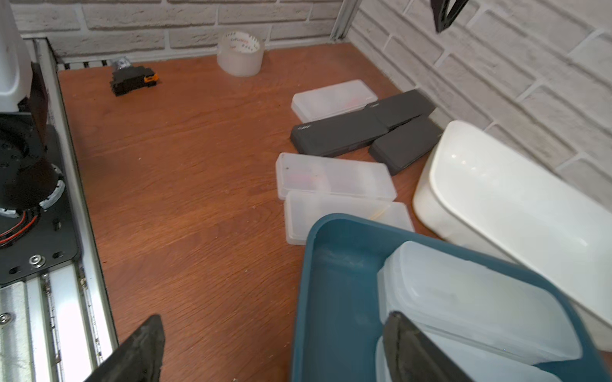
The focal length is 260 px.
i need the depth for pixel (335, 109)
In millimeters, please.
~525 mm
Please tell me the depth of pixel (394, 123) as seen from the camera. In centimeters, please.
~54.7 cm
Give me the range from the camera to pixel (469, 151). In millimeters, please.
~556 mm
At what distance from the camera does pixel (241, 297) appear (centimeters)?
~30.1 cm
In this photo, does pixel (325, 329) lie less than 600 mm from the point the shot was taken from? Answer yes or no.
yes
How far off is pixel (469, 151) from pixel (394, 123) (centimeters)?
~15.7 cm
